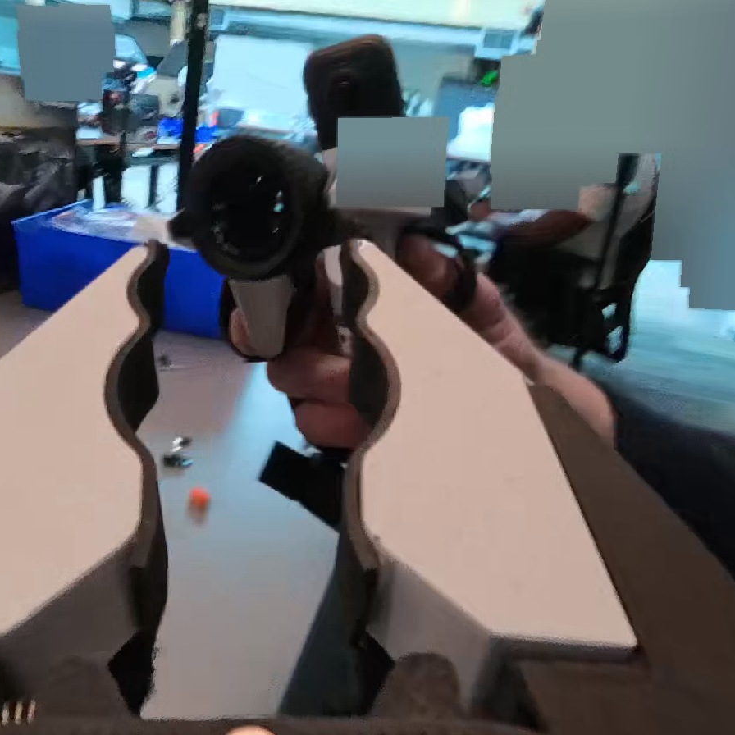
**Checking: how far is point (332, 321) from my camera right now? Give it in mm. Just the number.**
285

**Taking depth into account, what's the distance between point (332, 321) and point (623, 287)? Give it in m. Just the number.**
1.963

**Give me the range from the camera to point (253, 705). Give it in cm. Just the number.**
31.2

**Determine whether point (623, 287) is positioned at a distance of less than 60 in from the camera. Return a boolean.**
false

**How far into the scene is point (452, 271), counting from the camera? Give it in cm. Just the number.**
25.2

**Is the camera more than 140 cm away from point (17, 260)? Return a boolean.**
false

